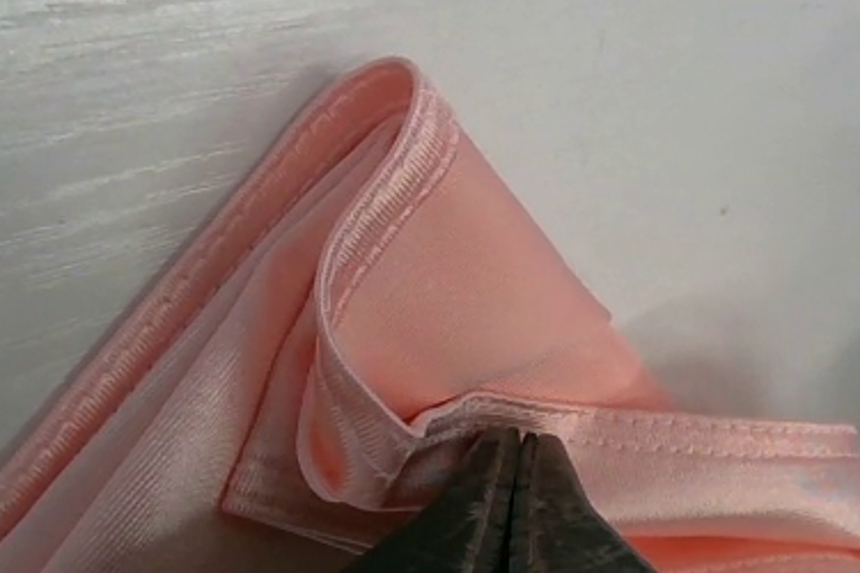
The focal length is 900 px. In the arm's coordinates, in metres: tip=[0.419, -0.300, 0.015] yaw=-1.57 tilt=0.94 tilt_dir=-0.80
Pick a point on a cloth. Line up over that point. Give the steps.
Cloth: pixel (372, 310)
Going straight down, the gripper lands at: (493, 434)
Offset right in the picture ≈ -0.025 m
Offset up in the picture ≈ 0.027 m
Picture right, in the arm's axes = (cos(yaw), sin(yaw)) = (cos(-1.57), sin(-1.57)) = (0.001, -1.000)
Picture up, in the arm's axes = (-sin(yaw), cos(yaw)) = (1.000, 0.001)
Move = offset right * picture right + offset up * picture up = -0.025 * (0.001, -1.000) + 0.027 * (1.000, 0.001) = (0.027, 0.025) m
Goal = tip + move = (0.419, -0.300) + (0.027, 0.025) = (0.446, -0.275) m
Length of the move = sqrt(0.027^2 + 0.025^2) = 0.037 m
Already lined up (within 0.02 m)? 0.037 >= 0.02, so no
